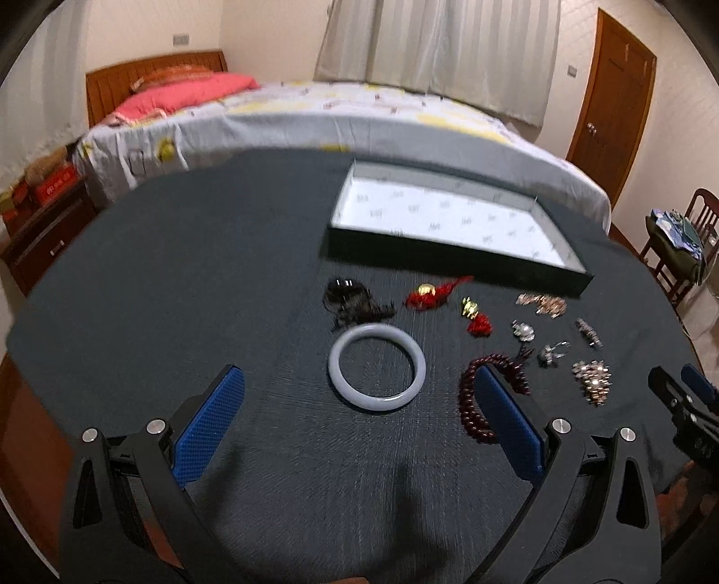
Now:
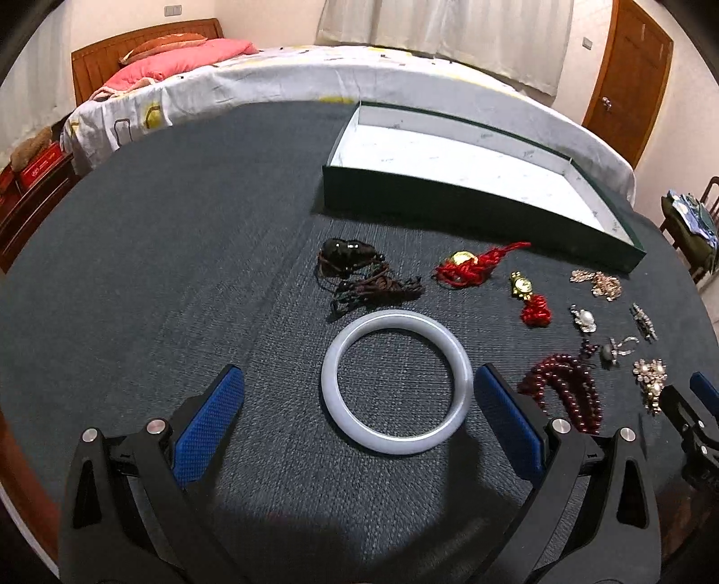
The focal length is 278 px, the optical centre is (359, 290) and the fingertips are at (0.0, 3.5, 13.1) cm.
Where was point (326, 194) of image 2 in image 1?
[329, 245]
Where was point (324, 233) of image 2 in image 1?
[328, 273]
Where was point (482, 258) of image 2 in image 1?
[439, 289]
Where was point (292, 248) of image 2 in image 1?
[305, 283]
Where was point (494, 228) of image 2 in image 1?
[455, 266]
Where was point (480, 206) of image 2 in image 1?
[444, 253]
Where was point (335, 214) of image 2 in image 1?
[336, 259]
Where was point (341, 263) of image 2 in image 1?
[340, 294]
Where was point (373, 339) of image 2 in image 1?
[361, 343]
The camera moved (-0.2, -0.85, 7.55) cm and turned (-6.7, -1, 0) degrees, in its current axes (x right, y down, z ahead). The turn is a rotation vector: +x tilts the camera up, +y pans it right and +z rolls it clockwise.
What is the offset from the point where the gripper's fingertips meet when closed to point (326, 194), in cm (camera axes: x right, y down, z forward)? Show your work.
In image 1: (329, 245)
Lens distortion: too large to triangulate
Depth ~ 18.5 cm
Right of the camera ~ -2.3 cm
Down from the camera ~ -6.7 cm
From the fingertips = (right, down, depth) - fingertips = (-2.3, -6.7, 18.5) - (0.0, 3.5, 13.1) = (-2.3, -10.2, 5.4) cm
Would closing now pinch that exact spot? no
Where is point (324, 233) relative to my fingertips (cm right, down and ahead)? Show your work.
In image 1: (328, 273)
Lens distortion: small
Corrected for the turn = (328, 273) rotated by (6.7, 1, 0) degrees = (333, 240)
Shift in x = 333 - 324 = 9 px, too small to triangulate
Depth ~ 17.7 cm
Right of the camera = (x - centre x) * depth / focal length = (324 - 359) * 17.7 / 278 = -2.2 cm
Down from the camera = (y - centre y) * depth / focal length = (233 - 290) * 17.7 / 278 = -3.6 cm
From the fingertips = (right, down, depth) - fingertips = (-2.2, -3.6, 17.7) - (0.0, 3.5, 13.1) = (-2.2, -7.1, 4.6) cm
Would closing now pinch that exact spot? no
